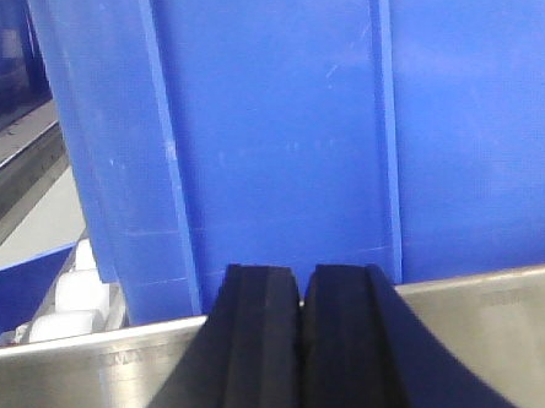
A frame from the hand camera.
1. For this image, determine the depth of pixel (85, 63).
Approximately 18.7 centimeters.
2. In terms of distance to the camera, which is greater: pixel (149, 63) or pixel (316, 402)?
Pixel (149, 63), I'd say.
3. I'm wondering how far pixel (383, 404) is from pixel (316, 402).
They're about 0.8 centimeters apart.
